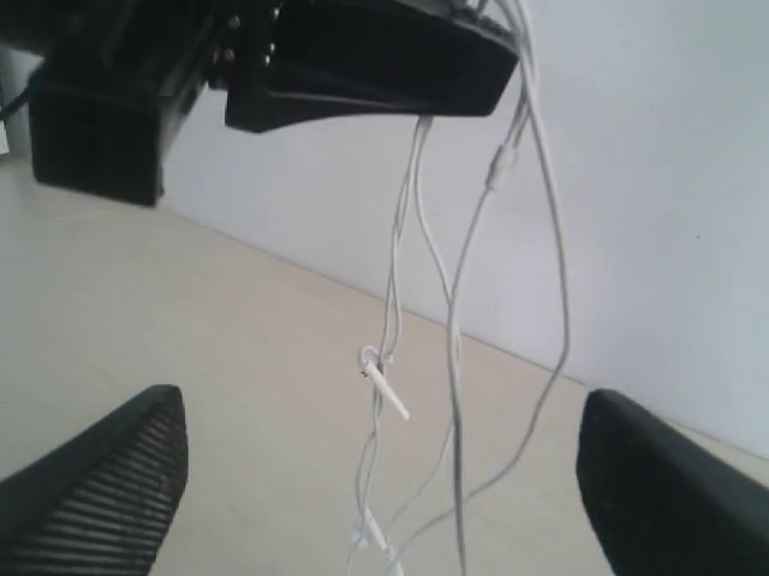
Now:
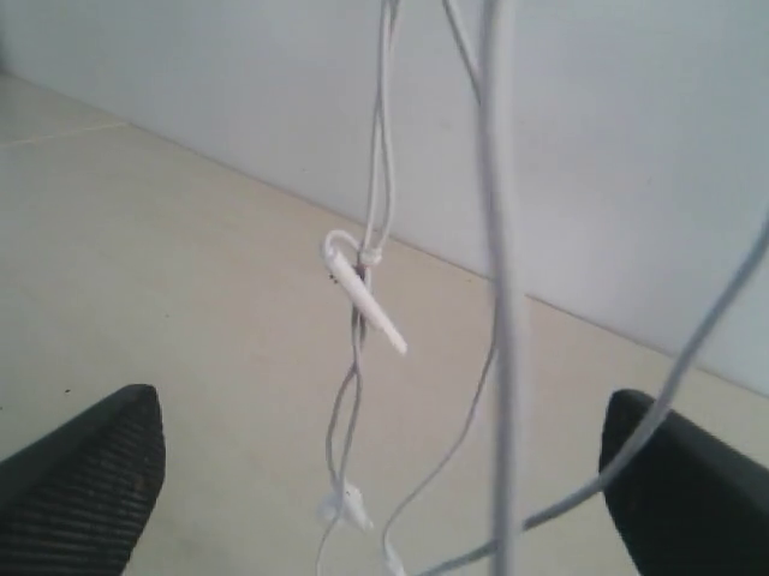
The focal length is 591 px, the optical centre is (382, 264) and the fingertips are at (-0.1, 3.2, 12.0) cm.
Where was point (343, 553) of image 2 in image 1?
[366, 566]
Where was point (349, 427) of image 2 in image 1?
[368, 474]
